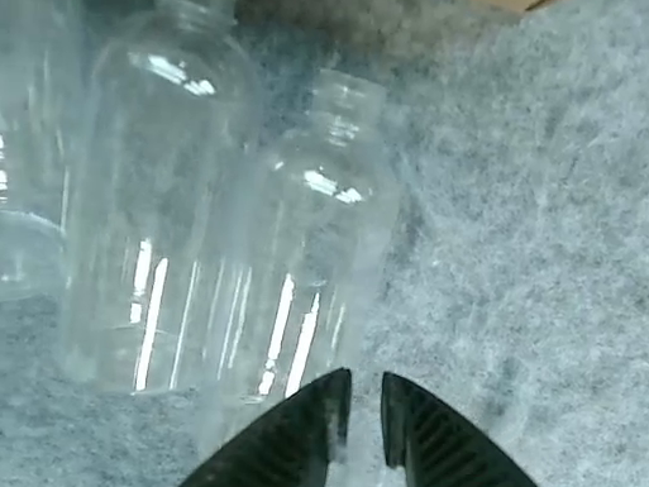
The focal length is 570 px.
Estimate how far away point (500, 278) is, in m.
0.18
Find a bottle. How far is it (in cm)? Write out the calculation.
Position in the image: (168, 124)
Edges: (79, 169), (235, 195)
Size in pixels = √((235 - 79)² + (195 - 169)²) = 158 px
Physical size ≈ 4.6 cm
Distance from the camera = focal length × physical size / size in pixels = 570 × 4.6 / 158 = 16.6 cm
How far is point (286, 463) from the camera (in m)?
0.10
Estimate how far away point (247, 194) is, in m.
0.17
